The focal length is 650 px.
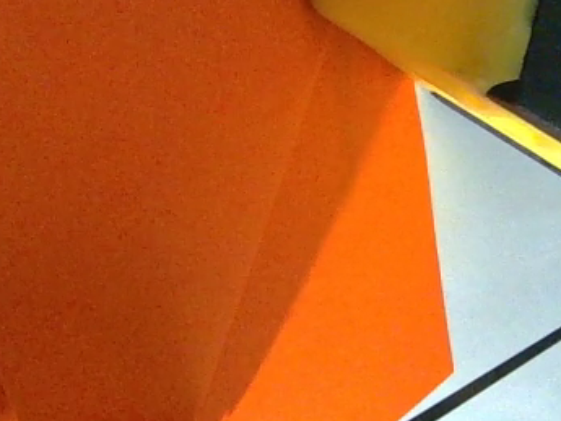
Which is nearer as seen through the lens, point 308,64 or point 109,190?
point 109,190

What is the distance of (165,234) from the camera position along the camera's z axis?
0.297 ft

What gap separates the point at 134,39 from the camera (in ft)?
0.28

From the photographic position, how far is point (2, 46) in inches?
2.85

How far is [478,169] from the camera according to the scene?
15.2cm

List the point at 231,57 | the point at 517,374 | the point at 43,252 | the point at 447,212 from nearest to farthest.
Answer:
the point at 43,252
the point at 231,57
the point at 447,212
the point at 517,374

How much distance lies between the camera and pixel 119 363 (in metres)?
0.09

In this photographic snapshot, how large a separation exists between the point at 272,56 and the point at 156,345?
0.05m

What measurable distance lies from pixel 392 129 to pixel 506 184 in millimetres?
48

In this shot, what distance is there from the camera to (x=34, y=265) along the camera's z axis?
0.251 feet

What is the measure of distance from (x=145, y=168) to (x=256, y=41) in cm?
2.9

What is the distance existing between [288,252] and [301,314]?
0.038 ft

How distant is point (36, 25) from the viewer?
7.5 cm

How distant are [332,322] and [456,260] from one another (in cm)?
4.2

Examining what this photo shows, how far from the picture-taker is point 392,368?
131 millimetres

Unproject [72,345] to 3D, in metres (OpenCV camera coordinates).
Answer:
(-0.027, 0.018, 0.081)

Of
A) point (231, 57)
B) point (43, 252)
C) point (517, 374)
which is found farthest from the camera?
point (517, 374)

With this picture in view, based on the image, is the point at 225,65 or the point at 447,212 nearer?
the point at 225,65

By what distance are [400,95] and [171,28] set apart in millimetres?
55

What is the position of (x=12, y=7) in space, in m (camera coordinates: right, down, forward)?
(-0.032, -0.024, 0.073)

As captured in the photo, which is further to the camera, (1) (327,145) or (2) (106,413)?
(1) (327,145)

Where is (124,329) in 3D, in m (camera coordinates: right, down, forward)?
(-0.022, 0.016, 0.086)

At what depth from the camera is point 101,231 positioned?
8.3 cm
